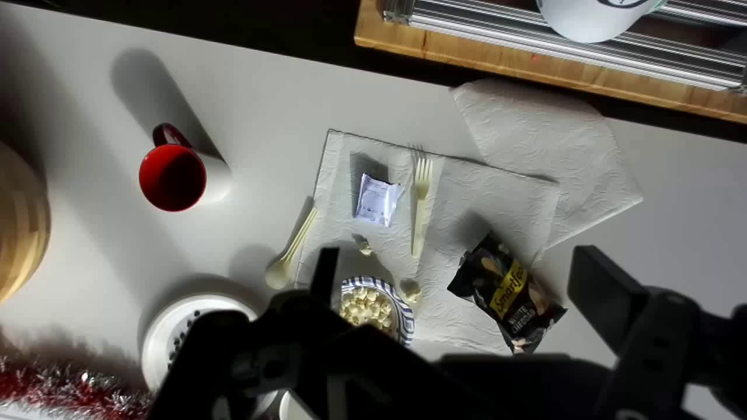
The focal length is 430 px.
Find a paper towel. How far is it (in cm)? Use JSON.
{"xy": [467, 198], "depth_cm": 65.1}
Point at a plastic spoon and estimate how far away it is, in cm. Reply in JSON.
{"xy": [284, 263], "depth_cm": 66.9}
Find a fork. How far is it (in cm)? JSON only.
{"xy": [419, 210], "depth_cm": 65.3}
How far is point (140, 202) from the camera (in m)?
0.68
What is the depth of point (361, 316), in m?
0.65
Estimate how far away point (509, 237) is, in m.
0.65
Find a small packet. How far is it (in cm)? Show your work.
Pixel: (376, 202)
Endpoints: (369, 222), (383, 181)
Span in the image = sqrt((383 - 369)^2 + (222 - 181)^2) = 43 px
Real span: about 6.5 cm
Distance = focal length * real span / span in the image = 430 * 6.5 / 43 = 65.0 cm
